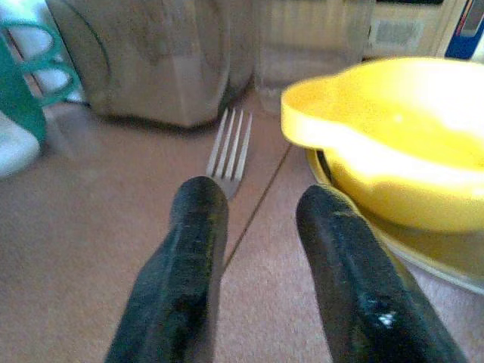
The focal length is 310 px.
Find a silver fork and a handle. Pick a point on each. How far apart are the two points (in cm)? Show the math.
Silver fork: pixel (221, 172), depth: about 19.8 cm
Handle: pixel (41, 62), depth: about 20.9 cm
Offset across the image: about 14.6 cm
Depth offset = 20.9 - 19.8 = 1.1 cm
Distance = sqrt(offset across the image^2 + depth offset^2) = sqrt(14.6^2 + 1.1^2) = 14.6 cm
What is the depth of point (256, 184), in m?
0.19
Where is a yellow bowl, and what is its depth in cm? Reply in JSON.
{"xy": [395, 124], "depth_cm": 19.8}
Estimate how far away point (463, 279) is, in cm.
11.3
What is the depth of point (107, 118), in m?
0.25
